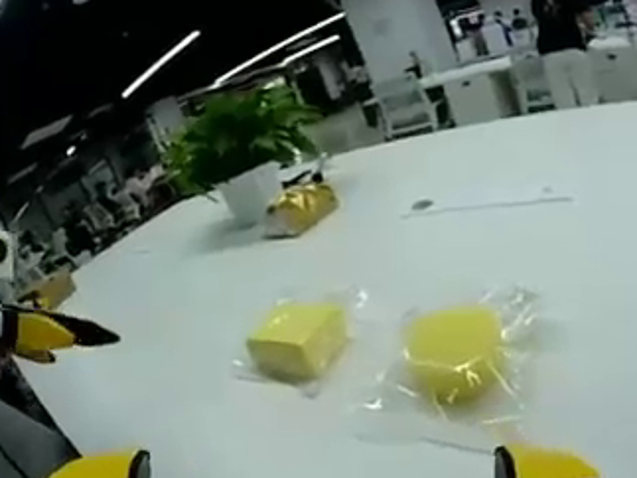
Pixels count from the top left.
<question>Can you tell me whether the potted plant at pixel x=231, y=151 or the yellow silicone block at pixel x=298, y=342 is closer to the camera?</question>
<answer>The yellow silicone block</answer>
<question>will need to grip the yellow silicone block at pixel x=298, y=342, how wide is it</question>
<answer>~101 millimetres</answer>
